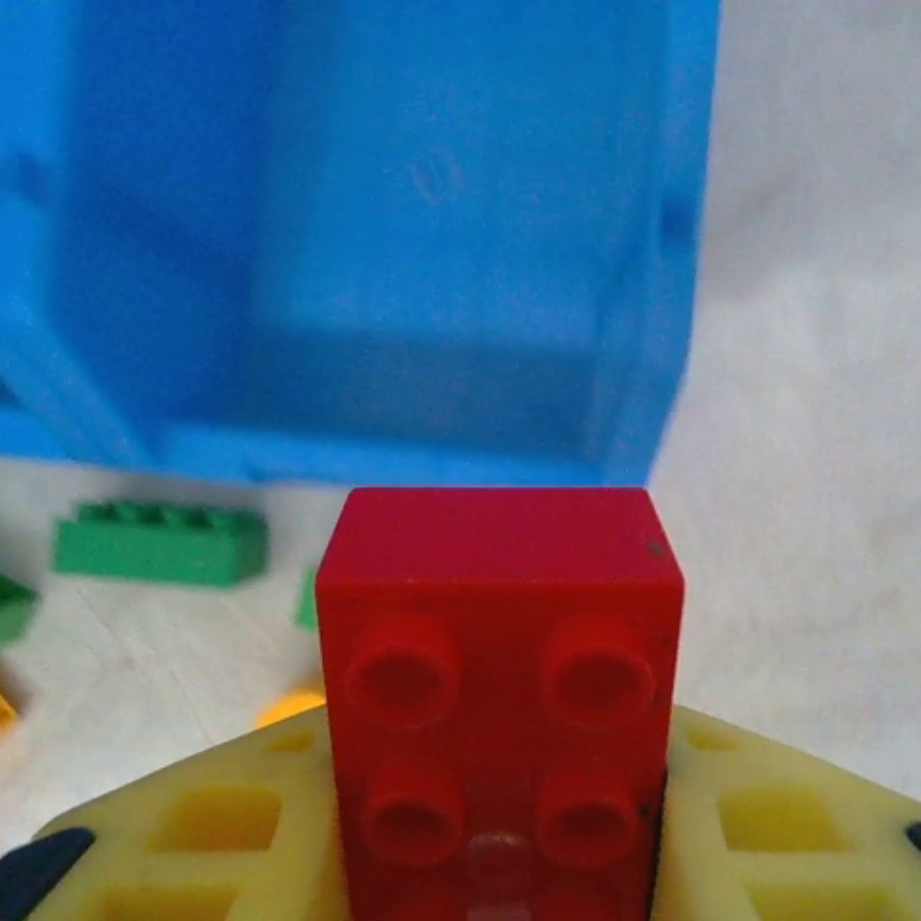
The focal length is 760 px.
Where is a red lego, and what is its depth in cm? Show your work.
Position in the image: (499, 624)
Endpoints: (329, 705), (670, 705)
Size in the image = 670 - 329 = 341 px
True size ≈ 2.9 cm
Distance = focal length * true size / size in the image = 760 * 2.9 / 341 = 6.5 cm
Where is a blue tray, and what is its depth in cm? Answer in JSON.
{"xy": [354, 240], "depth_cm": 26.9}
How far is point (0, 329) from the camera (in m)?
0.17
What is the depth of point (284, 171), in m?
0.27
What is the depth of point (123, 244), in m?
0.19
